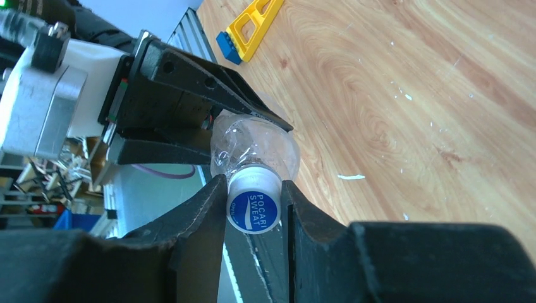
Prompt: To reach the bottle, which vertical direction in the picture must the white cap at (253, 198) travel?
Response: up

Prompt: Moving the gripper 1 cm ahead, are its fingertips carried past the bottle? Write 1 for yes and 0 for no.
Response: 0

